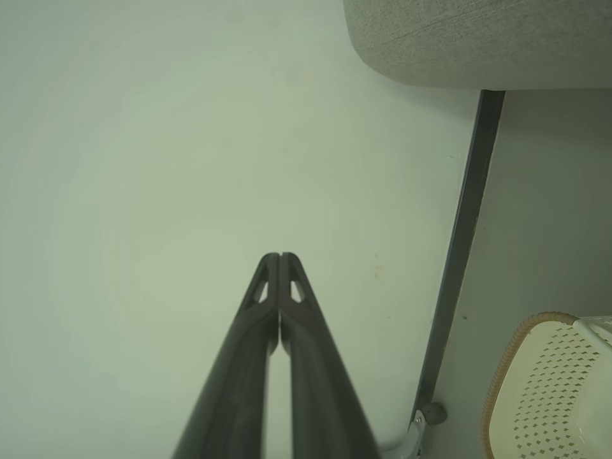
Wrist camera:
**Question:** Determine the distance from the basket seen at (573, 388) to point (460, 208).
A: 16.9 centimetres B: 34.9 centimetres C: 71.9 centimetres D: 8.2 centimetres
**Answer:** B

**Question:** I'd like to know how much farther point (460, 208) is than the basket seen at (573, 388) from where the camera is.
A: 19.5 centimetres B: 6.3 centimetres C: 34.3 centimetres D: 11.0 centimetres
**Answer:** A

**Question:** depth of point (580, 178)
A: 44.9 centimetres B: 63.5 centimetres
**Answer:** A

**Question:** Can you estimate how far point (553, 30) is from point (533, 288)?
A: 20.3 centimetres B: 49.1 centimetres C: 31.5 centimetres D: 13.0 centimetres
**Answer:** B

**Question:** What's the distance from my viewpoint to point (515, 391)?
A: 43.4 centimetres B: 22.4 centimetres
**Answer:** A

**Question:** Report the point-to-point distance between point (600, 160) and point (547, 392).
A: 15.2 centimetres B: 3.2 centimetres C: 6.9 centimetres D: 33.3 centimetres
**Answer:** D

